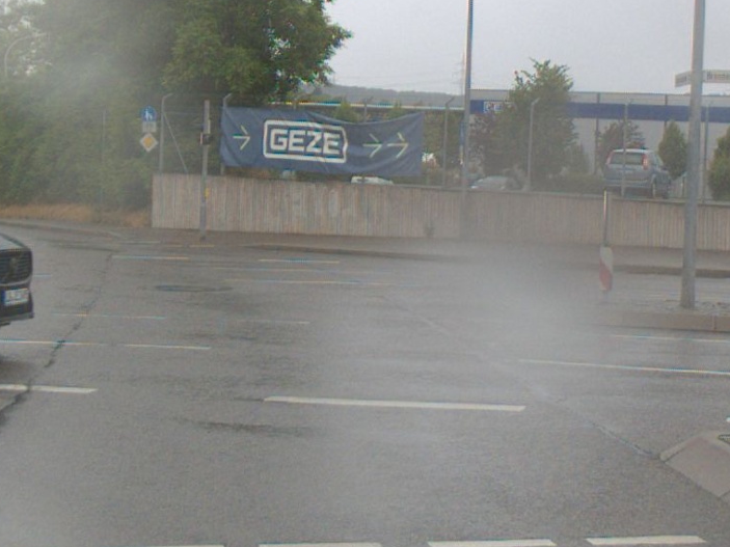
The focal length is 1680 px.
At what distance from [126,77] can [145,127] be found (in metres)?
11.4

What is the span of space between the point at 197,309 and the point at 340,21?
30144 millimetres

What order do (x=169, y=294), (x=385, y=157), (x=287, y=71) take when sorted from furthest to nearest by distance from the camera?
(x=287, y=71) > (x=385, y=157) > (x=169, y=294)

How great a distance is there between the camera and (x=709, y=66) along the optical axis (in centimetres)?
1969

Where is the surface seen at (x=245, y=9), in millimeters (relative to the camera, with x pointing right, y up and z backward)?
(-3400, 7159, -47478)

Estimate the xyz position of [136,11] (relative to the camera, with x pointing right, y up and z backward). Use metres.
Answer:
(-7.00, 7.64, -50.85)

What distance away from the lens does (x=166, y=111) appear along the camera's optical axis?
169 feet

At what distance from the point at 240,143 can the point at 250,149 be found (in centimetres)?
41

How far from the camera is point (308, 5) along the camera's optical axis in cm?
4883

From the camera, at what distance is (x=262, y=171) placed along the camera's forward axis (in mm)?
49246

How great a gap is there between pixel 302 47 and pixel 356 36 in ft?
5.83

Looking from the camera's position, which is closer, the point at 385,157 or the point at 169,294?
the point at 169,294

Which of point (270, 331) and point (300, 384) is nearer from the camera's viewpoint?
point (300, 384)

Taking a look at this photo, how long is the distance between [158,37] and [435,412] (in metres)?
41.7

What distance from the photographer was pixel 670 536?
7.30 meters

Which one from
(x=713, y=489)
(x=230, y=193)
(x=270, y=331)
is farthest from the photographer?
(x=230, y=193)

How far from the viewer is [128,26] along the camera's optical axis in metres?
51.8

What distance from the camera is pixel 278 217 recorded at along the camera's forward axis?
4377 centimetres

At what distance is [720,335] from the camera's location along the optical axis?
17.6 metres

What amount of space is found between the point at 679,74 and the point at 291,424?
1147 centimetres

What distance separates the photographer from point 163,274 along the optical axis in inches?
1053

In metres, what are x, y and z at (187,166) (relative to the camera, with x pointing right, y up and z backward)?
(-5.15, 2.96, -48.36)
